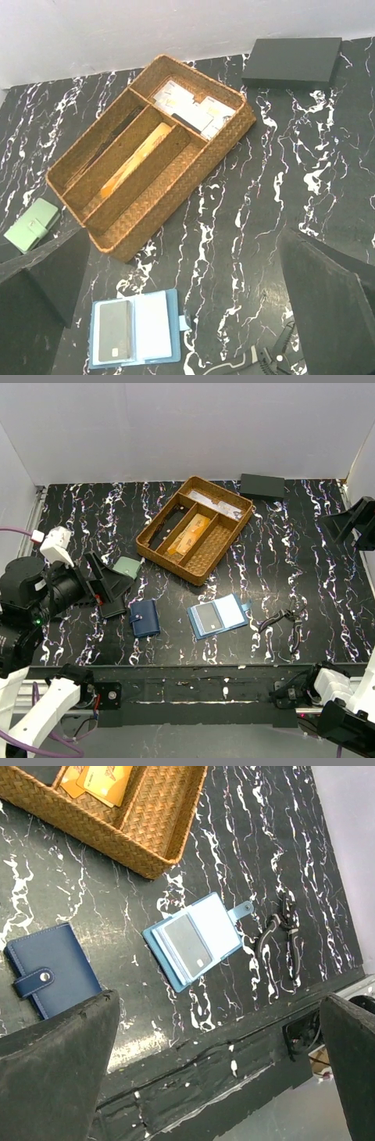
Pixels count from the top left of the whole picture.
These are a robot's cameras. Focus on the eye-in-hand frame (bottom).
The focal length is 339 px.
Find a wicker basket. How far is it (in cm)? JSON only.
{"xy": [93, 833], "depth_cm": 42.0}
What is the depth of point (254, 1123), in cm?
55.3
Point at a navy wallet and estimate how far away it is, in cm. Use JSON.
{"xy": [51, 969], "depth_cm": 37.9}
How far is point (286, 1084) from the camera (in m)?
0.614
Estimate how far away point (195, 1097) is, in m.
0.496
